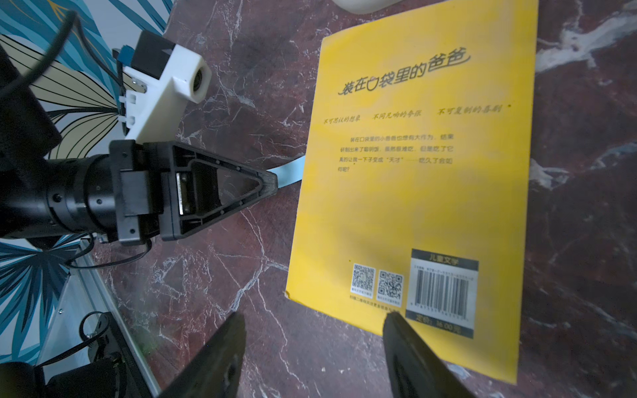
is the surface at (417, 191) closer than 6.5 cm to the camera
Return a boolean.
False
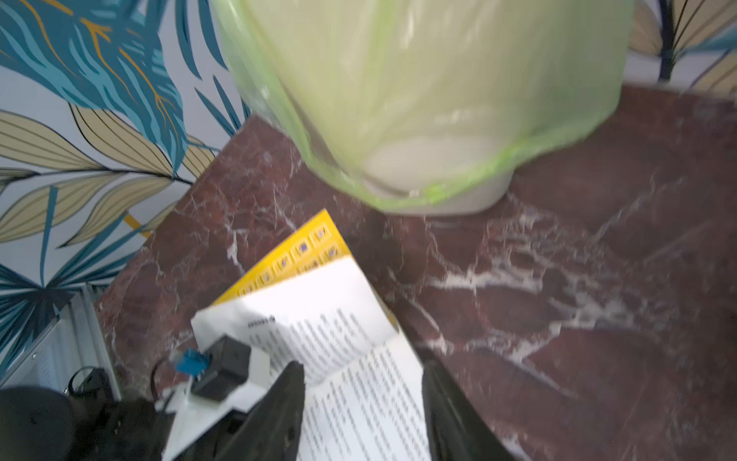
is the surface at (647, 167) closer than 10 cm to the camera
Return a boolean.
False
